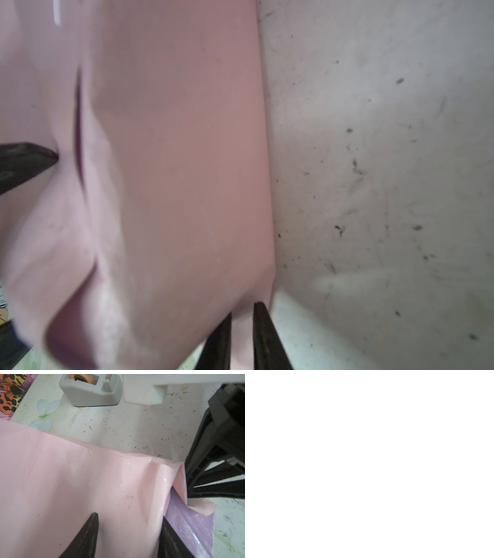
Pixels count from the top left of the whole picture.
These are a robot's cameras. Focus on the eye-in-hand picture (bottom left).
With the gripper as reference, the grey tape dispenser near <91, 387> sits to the left.
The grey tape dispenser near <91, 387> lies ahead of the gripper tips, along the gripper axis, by 18.8 centimetres.
